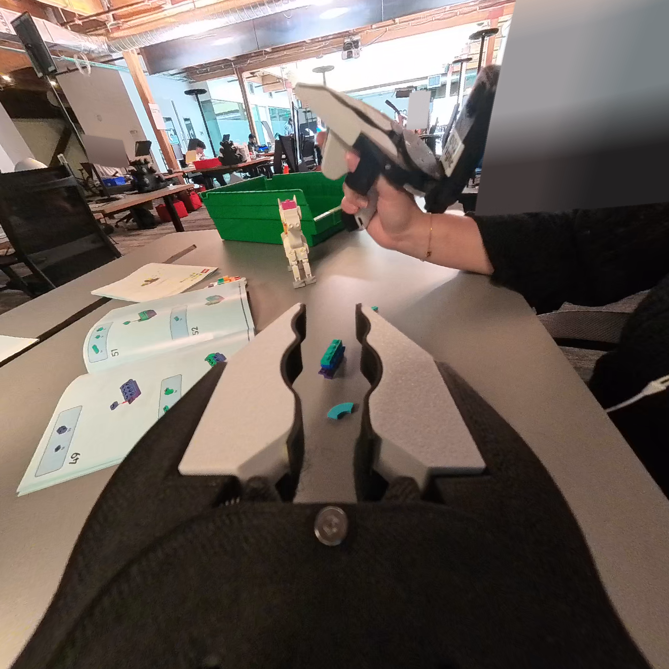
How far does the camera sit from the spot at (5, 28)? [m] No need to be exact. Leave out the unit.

3.89

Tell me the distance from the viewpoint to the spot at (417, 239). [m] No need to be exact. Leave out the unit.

0.33

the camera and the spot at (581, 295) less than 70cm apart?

yep

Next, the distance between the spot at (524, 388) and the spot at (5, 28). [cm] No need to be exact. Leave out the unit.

735

